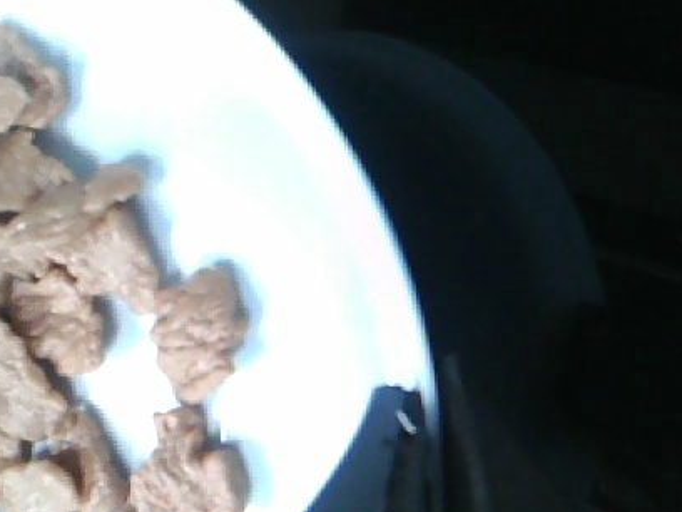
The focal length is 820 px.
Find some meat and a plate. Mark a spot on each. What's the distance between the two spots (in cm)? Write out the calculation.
Meat: at (199, 330), depth ~ 15.6 cm
Plate: at (184, 89), depth ~ 14.8 cm
Offset in the image plane ~ 4.4 cm
Depth offset = 15.6 - 14.8 = 0.8 cm
Total distance = sqrt(offset in the image plane**2 + depth offset**2) = sqrt(4.4**2 + 0.8**2) = 4.5 cm
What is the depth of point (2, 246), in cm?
16.9
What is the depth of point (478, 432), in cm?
8.6
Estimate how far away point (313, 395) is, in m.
0.15
